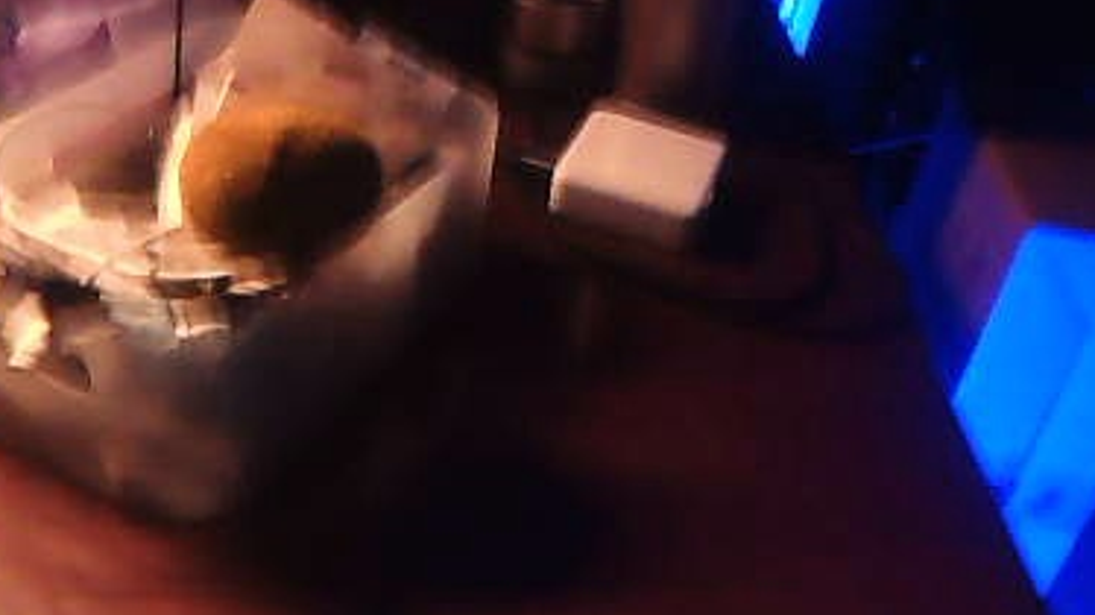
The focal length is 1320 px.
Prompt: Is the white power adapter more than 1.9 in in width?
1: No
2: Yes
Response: 2

